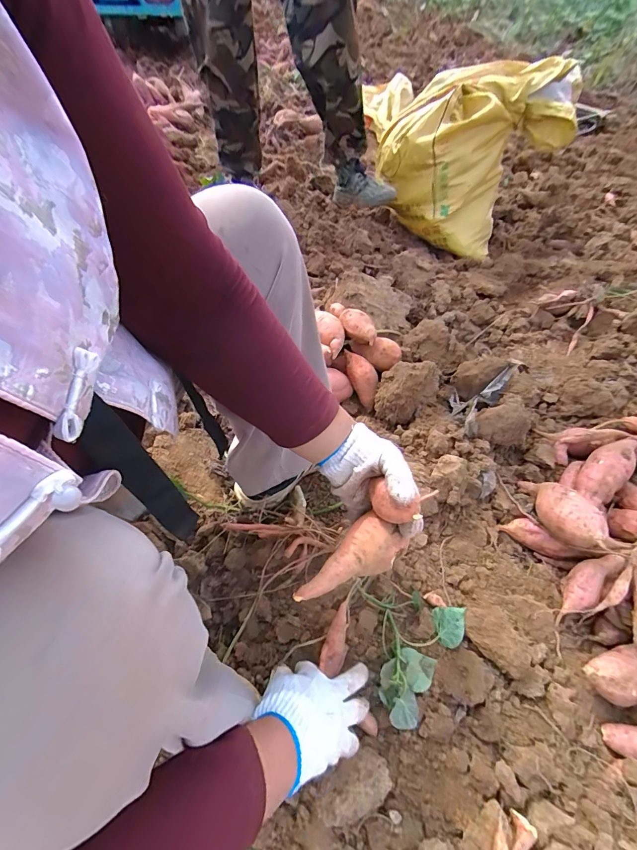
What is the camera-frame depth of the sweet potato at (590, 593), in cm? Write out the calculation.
Opposite edges: (556, 623), (624, 559)
True span parallel to the image plane ≈ 13.8 cm
Apparent span = √((624 - 556)² + (623 - 559)²) = 93 px
Focal length ≈ 380 px
Distance from the camera = focal length × true span / apparent span = 380 × 13.8 / 93 = 56.4 cm
